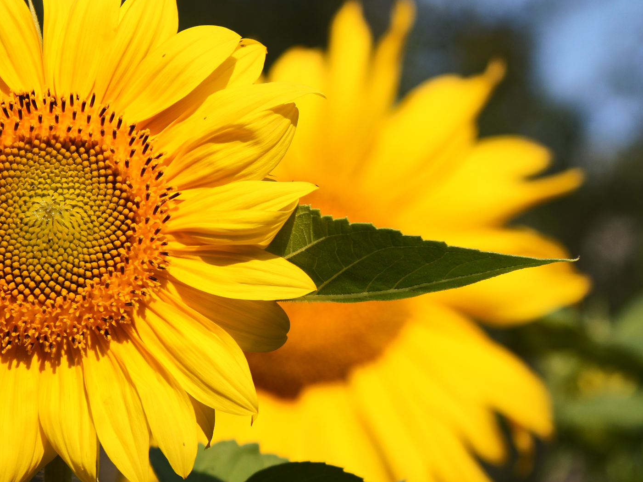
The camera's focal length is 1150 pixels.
the sunflower at (431, 340) depth value - 16.9 in
the yellow petal at (490, 187) z distance from camera - 17.2 in
real length of the yellow petal at (490, 187) - 2.8 in
